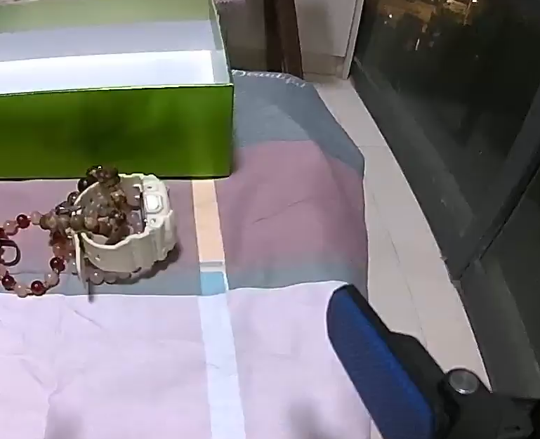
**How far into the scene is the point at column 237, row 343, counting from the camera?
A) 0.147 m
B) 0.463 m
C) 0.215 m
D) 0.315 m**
C

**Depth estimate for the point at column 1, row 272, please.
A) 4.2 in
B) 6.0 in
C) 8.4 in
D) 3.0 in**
C

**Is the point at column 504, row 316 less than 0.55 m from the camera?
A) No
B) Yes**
A

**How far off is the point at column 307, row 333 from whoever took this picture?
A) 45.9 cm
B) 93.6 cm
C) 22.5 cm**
C

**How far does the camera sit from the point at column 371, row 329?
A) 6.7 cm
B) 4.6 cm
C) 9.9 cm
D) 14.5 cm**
C

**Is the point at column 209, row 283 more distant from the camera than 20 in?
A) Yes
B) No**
B

